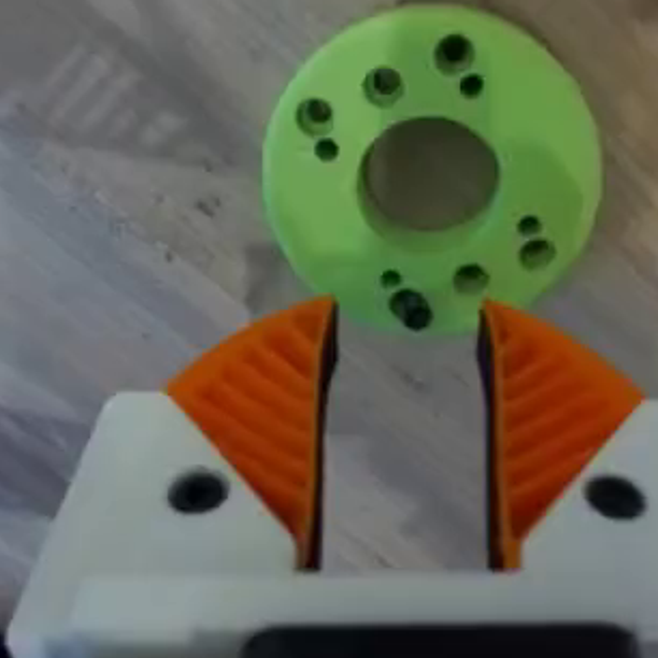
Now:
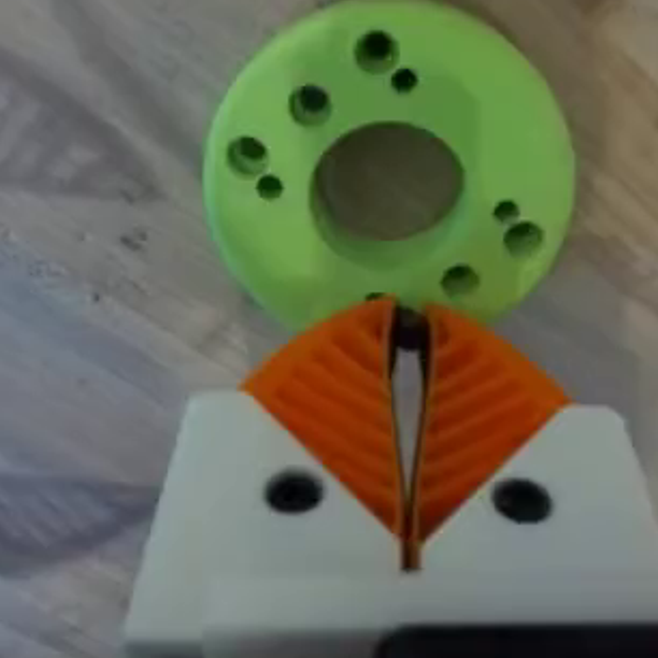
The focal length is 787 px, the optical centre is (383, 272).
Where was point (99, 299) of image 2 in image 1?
[171, 259]
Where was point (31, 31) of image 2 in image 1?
[137, 6]
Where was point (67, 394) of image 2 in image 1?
[131, 347]
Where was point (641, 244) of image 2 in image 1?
out of view
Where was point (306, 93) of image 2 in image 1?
[383, 74]
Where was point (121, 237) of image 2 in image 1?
[197, 202]
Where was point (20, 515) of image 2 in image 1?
[74, 460]
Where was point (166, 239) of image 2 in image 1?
[237, 207]
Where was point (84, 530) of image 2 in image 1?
hidden
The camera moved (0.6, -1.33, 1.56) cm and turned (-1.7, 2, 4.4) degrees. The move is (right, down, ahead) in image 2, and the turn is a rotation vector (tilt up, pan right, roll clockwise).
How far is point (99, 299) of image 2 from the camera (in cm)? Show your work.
In image 1: (171, 259)
Lens distortion: small
Corrected for the turn = (171, 259) rotated by (1.7, -2, -4.4) degrees = (140, 253)
Parallax in y = 253 - 299 = -46 px
Pixels from centre = 253 - 272 = -19 px
Depth = (focal length × move down - pixels from centre × move ahead) / parallax = (787 × (-1.33) - (-19) × 1.56) / (-46) = (-1046.71 - (-29.64)) / (-46) = -1017.07 / (-46) = 22.1 cm
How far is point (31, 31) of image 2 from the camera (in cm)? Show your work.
In image 1: (137, 6)
Lens distortion: small
Corrected for the turn = (137, 6) rotated by (1.7, -2, -4.4) degrees = (83, -2)
Parallax in x = 83 - 31 = 52 px
Pixels from centre = 83 - 383 = -300 px
Depth = (focal length × move right - pixels from centre × move ahead) / parallax = (787 × 0.6 - (-300) × 1.56) / 52 = (472.2 - (-468)) / 52 = 940.2 / 52 = 18.1 cm
